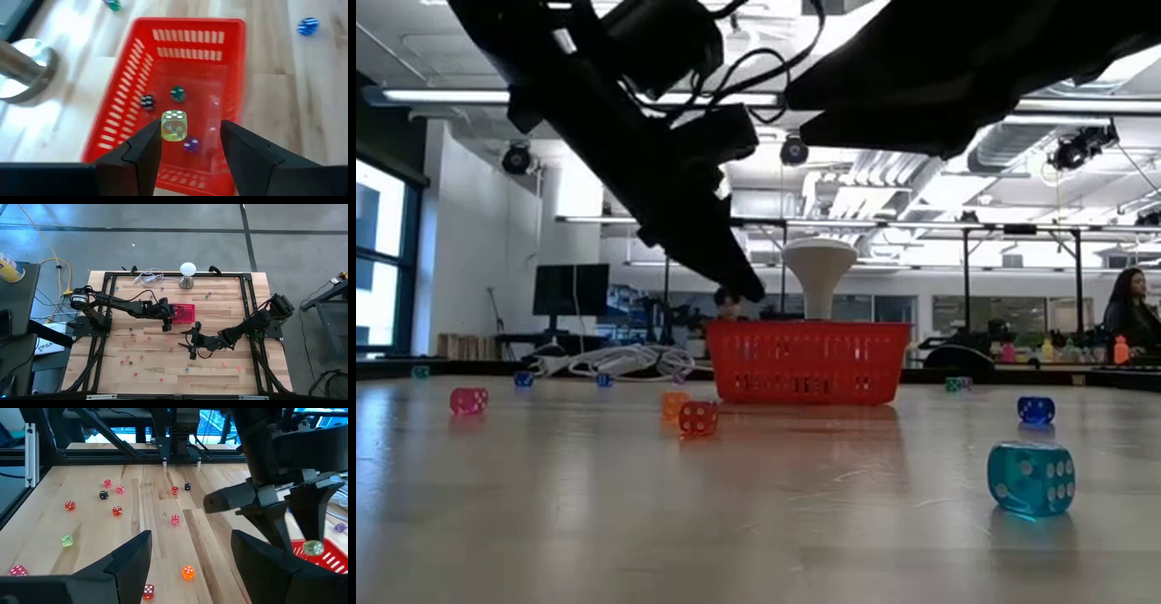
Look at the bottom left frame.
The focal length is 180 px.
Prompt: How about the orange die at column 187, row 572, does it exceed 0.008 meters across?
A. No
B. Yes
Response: B

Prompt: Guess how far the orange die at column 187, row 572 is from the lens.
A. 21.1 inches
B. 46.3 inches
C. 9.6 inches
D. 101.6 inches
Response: C

